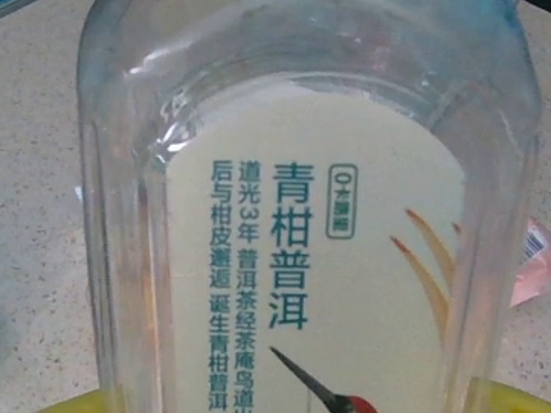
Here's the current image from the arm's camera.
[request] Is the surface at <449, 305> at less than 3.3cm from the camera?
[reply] no
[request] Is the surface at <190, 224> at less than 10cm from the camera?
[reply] yes
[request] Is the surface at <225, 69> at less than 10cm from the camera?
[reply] yes
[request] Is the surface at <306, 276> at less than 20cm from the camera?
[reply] yes
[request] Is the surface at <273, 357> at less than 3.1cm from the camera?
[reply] no
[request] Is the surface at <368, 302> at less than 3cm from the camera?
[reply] no
